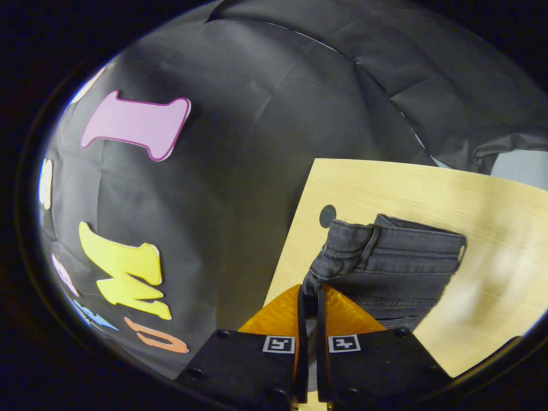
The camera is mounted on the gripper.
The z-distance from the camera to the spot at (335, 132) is 43.8 centimetres.
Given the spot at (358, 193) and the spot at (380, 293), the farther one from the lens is the spot at (358, 193).
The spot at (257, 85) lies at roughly 34.9 centimetres from the camera.
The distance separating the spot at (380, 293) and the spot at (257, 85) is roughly 49.5 centimetres.
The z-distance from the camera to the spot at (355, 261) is 12.0 centimetres.
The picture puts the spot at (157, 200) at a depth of 33.0 centimetres.
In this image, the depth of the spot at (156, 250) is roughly 35.0 centimetres.
